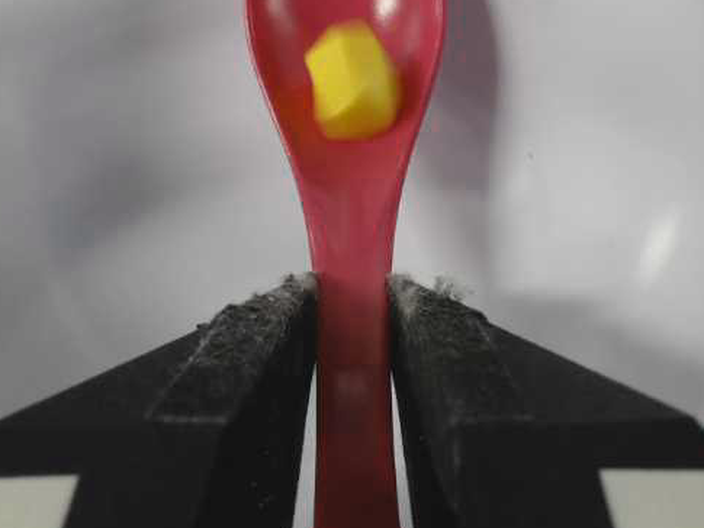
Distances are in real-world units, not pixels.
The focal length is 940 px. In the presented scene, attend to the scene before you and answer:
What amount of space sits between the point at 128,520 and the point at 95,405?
2.3 cm

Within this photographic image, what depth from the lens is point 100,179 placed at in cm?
20.3

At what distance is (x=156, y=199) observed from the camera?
0.21 m

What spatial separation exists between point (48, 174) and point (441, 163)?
0.08 m

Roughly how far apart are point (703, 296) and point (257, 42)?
92 millimetres

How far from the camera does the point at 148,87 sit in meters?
0.20

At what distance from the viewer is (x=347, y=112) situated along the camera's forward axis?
6.68 inches

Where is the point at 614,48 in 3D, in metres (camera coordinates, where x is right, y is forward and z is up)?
(0.048, 0.170, 0.039)

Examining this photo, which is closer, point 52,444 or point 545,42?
point 52,444

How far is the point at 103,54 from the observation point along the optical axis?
0.645ft

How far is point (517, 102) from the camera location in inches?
7.62

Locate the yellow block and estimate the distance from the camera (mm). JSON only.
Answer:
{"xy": [352, 80], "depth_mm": 168}

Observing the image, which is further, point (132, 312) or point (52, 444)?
point (132, 312)

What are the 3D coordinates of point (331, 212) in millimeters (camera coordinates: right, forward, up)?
(-4, 170, 9)

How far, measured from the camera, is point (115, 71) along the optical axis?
7.86 inches

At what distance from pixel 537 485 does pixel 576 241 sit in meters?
0.12

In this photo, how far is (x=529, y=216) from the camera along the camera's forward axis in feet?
0.66

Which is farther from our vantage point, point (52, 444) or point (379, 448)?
point (379, 448)
